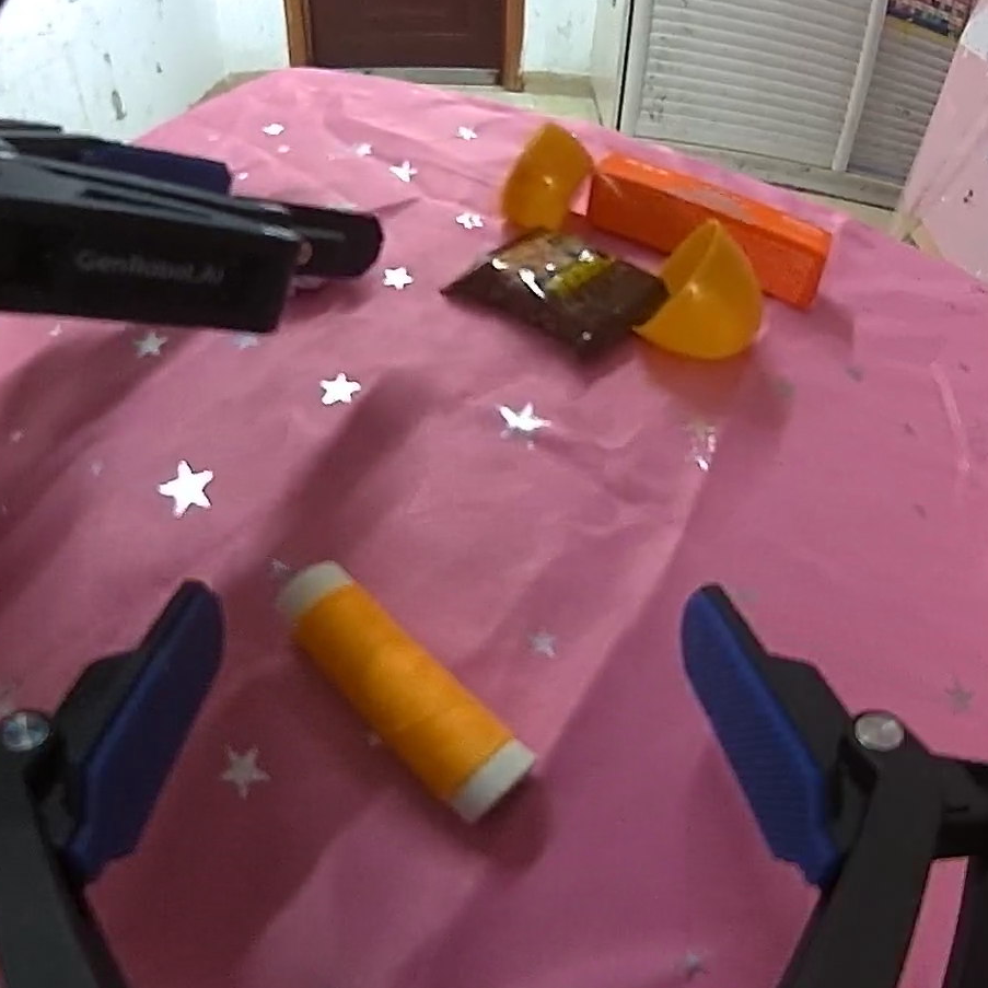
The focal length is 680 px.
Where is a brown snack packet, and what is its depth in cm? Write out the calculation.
Location: (546, 280)
Edges: (489, 256), (638, 324)
Apparent size = sqrt((638 - 489)**2 + (324 - 256)**2) = 164 px
Physical size ~ 5.3 cm
Depth = focal length * physical size / apparent size = 680 * 5.3 / 164 = 22.0 cm
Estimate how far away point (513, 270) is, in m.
0.21
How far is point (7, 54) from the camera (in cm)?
114.6
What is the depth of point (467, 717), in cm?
11.2
